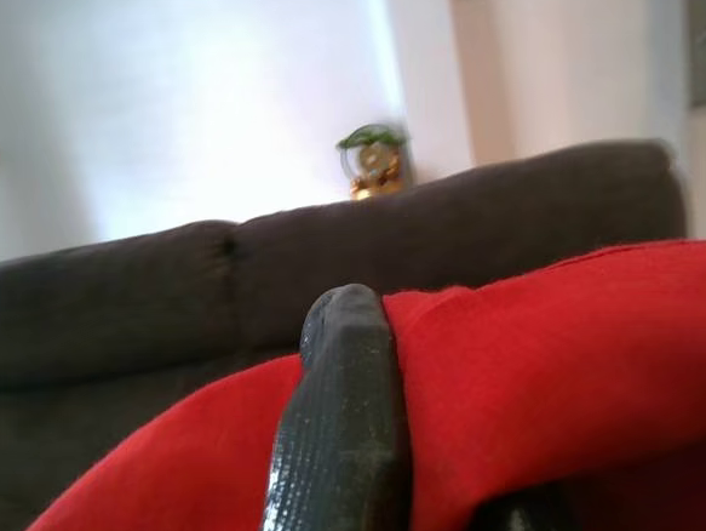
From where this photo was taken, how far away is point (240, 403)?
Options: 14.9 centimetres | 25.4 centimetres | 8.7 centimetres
8.7 centimetres
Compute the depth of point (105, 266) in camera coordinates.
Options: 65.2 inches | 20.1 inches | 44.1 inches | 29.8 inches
29.8 inches
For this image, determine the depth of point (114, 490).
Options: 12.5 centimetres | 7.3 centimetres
7.3 centimetres
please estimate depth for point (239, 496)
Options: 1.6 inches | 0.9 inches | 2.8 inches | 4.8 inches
2.8 inches
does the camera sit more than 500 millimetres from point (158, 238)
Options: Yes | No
Yes
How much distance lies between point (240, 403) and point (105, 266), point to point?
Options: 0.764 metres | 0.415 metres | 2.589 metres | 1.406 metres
0.764 metres
